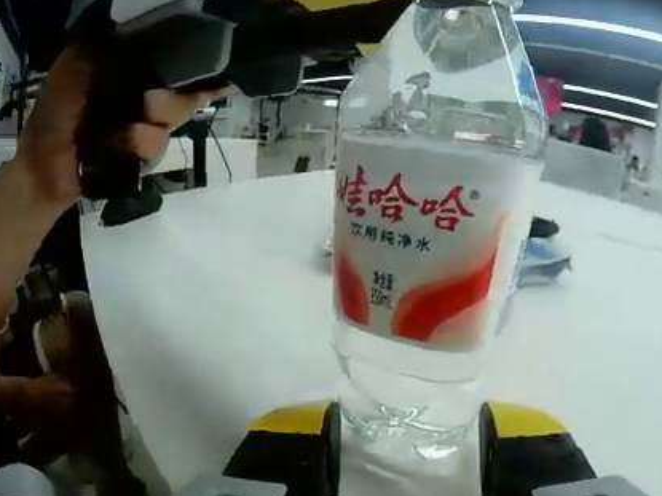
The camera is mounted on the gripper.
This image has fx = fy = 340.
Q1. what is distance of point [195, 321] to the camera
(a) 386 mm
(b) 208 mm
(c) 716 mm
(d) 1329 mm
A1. b

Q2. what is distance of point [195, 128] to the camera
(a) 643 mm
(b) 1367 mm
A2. a

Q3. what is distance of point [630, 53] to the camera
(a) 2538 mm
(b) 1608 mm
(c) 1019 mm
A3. a

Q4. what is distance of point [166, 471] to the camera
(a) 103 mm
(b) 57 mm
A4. a

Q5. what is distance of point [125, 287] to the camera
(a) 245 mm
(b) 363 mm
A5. a

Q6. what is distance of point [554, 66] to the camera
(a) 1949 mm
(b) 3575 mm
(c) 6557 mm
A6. b

